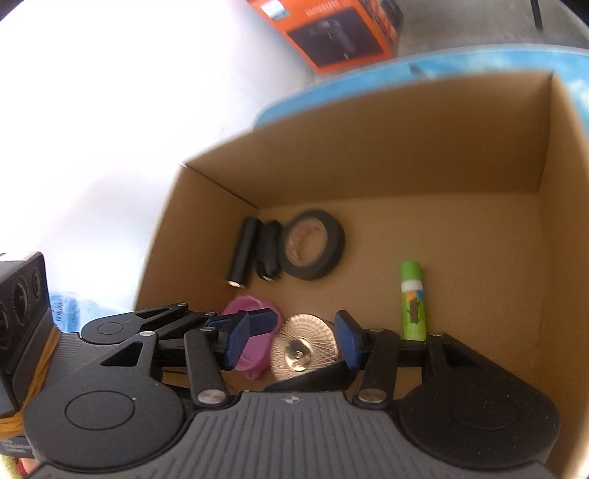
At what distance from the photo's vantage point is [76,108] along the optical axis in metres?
0.509

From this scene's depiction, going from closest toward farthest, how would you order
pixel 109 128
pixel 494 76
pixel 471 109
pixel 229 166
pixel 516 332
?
1. pixel 494 76
2. pixel 471 109
3. pixel 516 332
4. pixel 229 166
5. pixel 109 128

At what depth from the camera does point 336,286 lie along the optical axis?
0.219 metres

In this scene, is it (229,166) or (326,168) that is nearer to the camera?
(326,168)

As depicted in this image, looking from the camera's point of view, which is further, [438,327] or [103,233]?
[103,233]

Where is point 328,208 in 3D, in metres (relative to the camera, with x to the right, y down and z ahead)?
(0.032, -0.038, 0.242)

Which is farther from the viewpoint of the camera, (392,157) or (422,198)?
(422,198)

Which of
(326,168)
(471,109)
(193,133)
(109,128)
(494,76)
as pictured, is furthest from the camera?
(193,133)

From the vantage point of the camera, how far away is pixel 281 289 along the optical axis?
0.254 metres

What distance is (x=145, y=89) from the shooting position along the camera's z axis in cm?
65.8

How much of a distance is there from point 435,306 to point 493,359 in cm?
5.6

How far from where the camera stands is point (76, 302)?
46.2 cm

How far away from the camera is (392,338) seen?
8.8cm

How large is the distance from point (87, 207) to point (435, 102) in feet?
2.619

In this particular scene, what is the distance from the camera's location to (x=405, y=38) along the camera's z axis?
34.18 inches

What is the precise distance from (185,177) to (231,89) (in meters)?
0.861

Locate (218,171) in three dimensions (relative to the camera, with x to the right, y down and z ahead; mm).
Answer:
(-66, -71, 233)

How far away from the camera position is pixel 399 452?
0.129 feet

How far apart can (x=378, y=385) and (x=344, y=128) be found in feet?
0.425

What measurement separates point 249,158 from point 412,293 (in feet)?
0.495

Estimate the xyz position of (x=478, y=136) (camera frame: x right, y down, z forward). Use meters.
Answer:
(0.098, -0.061, 0.112)

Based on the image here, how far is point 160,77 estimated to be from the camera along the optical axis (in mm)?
685

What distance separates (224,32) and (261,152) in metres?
1.044
